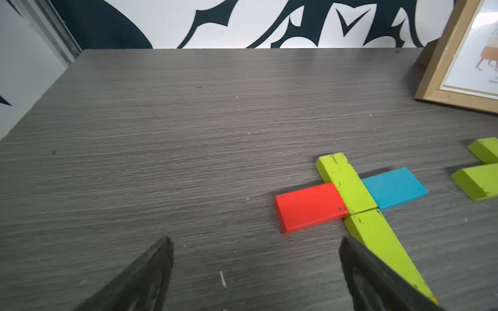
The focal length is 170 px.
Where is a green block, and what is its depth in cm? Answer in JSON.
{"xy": [336, 171], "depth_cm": 18.4}
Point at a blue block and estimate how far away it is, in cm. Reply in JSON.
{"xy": [395, 187], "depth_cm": 17.7}
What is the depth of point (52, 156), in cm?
19.1
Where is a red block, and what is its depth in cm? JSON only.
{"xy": [306, 207], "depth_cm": 15.8}
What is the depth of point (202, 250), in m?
0.143
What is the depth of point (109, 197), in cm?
16.6
